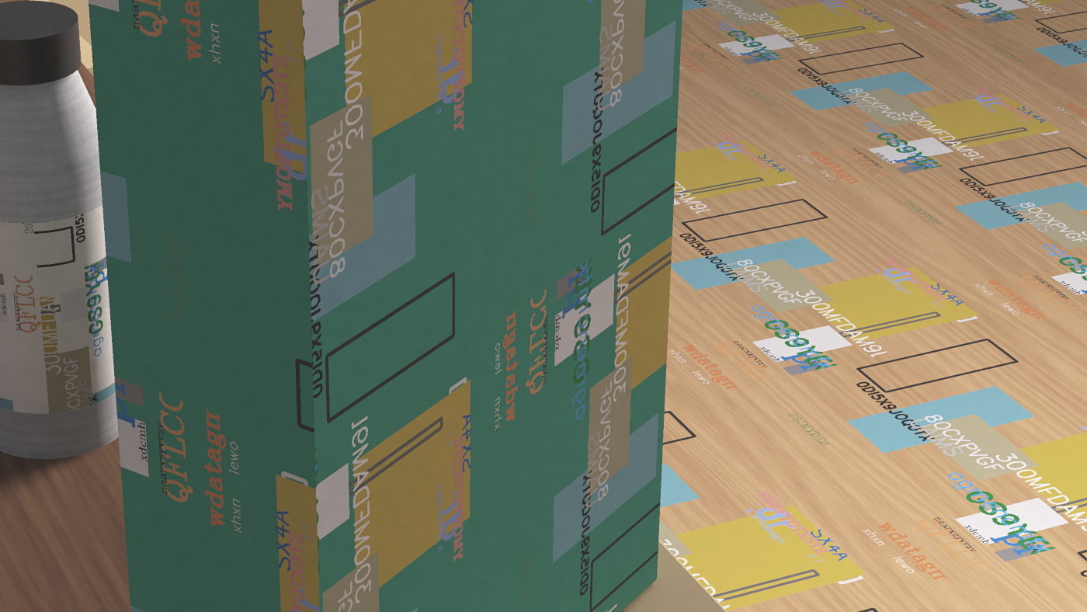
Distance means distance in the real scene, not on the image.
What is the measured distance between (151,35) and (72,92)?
202 mm

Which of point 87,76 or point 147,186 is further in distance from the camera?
point 87,76

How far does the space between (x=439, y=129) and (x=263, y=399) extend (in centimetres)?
6.6

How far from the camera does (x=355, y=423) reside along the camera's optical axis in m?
0.526

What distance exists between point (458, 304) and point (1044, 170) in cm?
243.6

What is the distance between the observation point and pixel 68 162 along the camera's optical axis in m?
0.690

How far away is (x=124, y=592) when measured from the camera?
667 mm

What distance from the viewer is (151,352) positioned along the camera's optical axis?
53.2 centimetres

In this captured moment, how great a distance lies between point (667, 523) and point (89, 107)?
156.0cm

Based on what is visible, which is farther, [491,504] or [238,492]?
[491,504]

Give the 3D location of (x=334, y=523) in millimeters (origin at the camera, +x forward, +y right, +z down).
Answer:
(530, -44, 45)

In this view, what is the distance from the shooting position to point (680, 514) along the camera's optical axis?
223.5 centimetres

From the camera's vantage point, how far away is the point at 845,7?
132.55 inches

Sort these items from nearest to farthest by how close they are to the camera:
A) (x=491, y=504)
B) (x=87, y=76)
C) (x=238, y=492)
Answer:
(x=238, y=492)
(x=491, y=504)
(x=87, y=76)

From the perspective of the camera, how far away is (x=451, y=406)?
0.559 meters

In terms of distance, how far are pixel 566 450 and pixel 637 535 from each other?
5.7 cm

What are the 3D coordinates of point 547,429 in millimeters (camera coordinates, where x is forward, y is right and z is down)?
(600, 1, 29)

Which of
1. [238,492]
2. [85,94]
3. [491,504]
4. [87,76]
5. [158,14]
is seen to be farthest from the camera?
[87,76]

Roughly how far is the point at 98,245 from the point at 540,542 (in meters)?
0.172

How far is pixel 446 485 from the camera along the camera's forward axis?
566 mm

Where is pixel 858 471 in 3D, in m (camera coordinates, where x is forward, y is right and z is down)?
(2.307, 0.286, 0.150)

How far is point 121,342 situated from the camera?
0.536 meters
